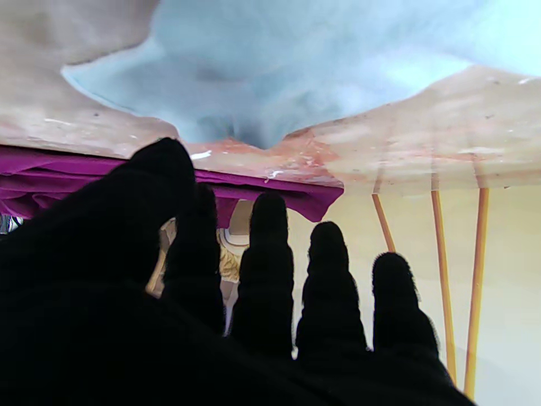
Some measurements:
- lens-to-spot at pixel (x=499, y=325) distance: 45.2 centimeters.
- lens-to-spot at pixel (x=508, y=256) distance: 44.3 centimeters.
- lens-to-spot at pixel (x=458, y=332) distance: 48.2 centimeters.
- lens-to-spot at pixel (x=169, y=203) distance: 7.6 centimeters.
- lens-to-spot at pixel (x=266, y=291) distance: 12.1 centimeters.
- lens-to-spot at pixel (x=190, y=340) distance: 5.4 centimeters.
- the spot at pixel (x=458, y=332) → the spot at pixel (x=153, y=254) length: 54.8 centimeters.
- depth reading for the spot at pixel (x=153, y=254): 6.8 centimeters.
